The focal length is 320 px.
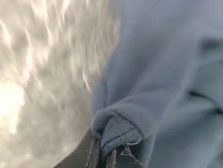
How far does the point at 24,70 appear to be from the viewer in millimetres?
303

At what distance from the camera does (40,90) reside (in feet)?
1.002

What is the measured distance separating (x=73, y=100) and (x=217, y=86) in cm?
13.8

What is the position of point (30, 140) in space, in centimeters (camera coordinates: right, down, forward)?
(-7.7, 5.3, 29.9)

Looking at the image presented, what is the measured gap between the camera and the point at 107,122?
137 millimetres

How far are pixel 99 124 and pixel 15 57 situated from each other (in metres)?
0.191

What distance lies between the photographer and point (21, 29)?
12.01 inches

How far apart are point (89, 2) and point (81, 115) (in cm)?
11.4

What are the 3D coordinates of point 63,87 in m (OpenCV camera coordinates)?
(-0.047, 0.004, 0.311)

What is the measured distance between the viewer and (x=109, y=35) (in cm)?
32.6

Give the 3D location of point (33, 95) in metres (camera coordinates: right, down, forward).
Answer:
(-0.074, 0.011, 0.303)

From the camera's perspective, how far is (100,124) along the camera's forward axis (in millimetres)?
136

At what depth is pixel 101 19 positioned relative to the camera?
326mm

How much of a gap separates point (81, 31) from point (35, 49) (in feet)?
0.160

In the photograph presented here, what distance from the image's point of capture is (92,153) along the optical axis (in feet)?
0.348

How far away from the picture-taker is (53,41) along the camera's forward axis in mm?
312

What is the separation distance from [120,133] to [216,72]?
5.74 inches
